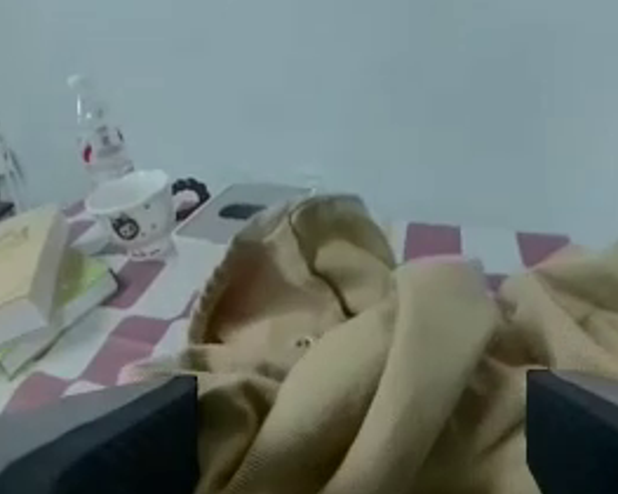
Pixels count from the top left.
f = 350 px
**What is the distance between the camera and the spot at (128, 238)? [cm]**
42

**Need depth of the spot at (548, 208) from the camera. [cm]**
50

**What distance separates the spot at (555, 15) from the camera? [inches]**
14

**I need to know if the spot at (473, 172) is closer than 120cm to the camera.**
yes

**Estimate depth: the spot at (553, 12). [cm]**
36

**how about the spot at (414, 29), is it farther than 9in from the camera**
yes

